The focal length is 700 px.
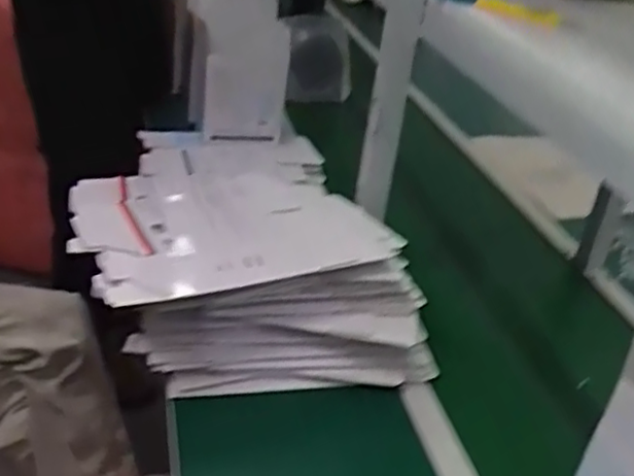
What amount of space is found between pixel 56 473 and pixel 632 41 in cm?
121.4

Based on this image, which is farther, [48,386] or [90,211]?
[48,386]

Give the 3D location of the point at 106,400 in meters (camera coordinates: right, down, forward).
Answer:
(-0.374, 0.288, 1.242)

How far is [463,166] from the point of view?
123.3 centimetres

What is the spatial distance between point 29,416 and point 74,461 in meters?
0.116

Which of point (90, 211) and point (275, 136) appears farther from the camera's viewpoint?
point (275, 136)

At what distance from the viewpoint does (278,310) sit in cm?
86.5

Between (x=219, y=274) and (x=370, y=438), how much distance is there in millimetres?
270

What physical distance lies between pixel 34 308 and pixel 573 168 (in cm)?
105.6

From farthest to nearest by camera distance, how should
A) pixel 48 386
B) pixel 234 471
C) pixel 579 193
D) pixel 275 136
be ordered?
pixel 275 136, pixel 579 193, pixel 48 386, pixel 234 471

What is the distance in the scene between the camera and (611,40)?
3.731ft

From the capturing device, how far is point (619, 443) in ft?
2.159

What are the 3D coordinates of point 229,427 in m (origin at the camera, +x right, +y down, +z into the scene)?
(-0.107, 0.229, 0.846)

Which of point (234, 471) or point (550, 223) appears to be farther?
point (550, 223)

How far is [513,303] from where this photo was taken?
1451mm

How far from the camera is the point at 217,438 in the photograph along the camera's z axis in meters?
0.833

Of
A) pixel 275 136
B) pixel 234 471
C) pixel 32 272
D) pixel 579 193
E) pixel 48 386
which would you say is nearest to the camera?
pixel 234 471

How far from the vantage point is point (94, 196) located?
995 mm

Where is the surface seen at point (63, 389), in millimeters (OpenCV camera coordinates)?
(-422, 252, 1165)

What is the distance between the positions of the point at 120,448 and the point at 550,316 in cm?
88.6

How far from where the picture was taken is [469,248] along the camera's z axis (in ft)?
4.365

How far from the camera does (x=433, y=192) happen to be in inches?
47.03

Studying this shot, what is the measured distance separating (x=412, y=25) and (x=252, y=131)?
0.626 meters
